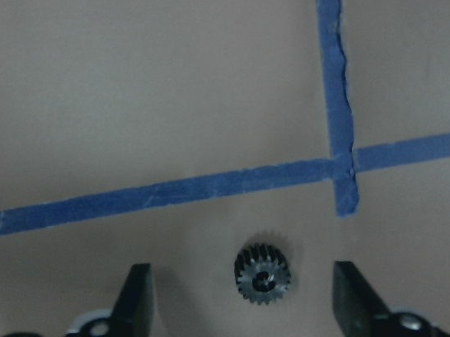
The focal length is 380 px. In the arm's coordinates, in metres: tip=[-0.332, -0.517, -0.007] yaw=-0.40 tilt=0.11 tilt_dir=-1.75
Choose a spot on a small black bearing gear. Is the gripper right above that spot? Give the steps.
Small black bearing gear: pixel (263, 275)
Going straight down, the gripper lands at: (241, 277)
Error right in the image ≈ 0.009 m
Error up in the image ≈ 0.003 m
Image right, in the arm's axes = (cos(yaw), sin(yaw)) = (cos(-0.40), sin(-0.40)) = (0.921, -0.389)
Image up, in the arm's axes = (-sin(yaw), cos(yaw)) = (0.389, 0.921)
Move = error right * image right + error up * image up = 0.009 * (0.921, -0.389) + 0.003 * (0.389, 0.921) = (0.009, -0.001) m
New position = tip + move = (-0.332, -0.517) + (0.009, -0.001) = (-0.323, -0.518) m
Distance to move = sqrt(0.009^2 + (-0.001)^2) = 0.009 m
Lined up (within 0.02 m)? 0.009 < 0.02, so yes
